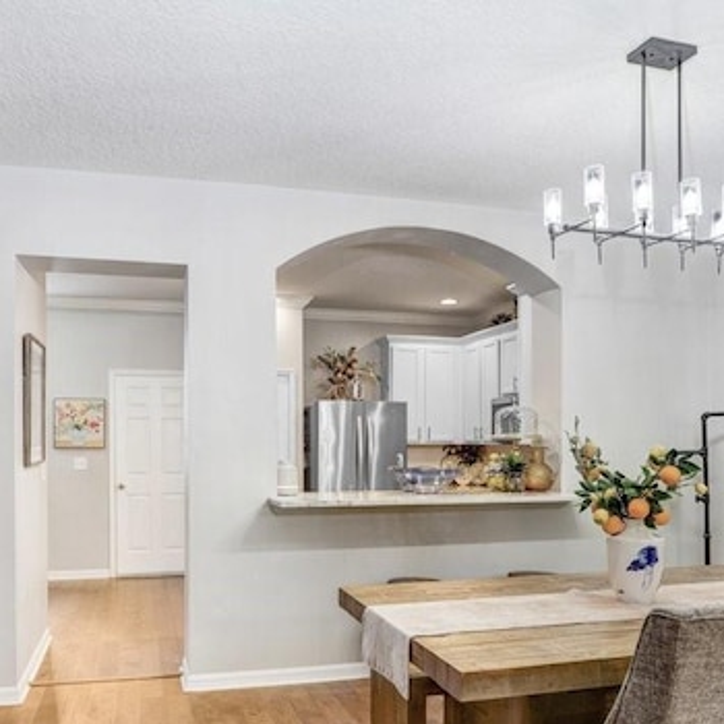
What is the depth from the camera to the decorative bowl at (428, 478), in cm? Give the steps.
Edge pixels: (395, 480), (455, 480)
Physical size across the line of sight ≈ 34.3 cm
Size in pixels = 455 - 395 = 60 px
Focal length ≈ 690 px
Depth = focal length × physical size / size in pixels = 690 × 34.3 / 60 = 394.4 cm
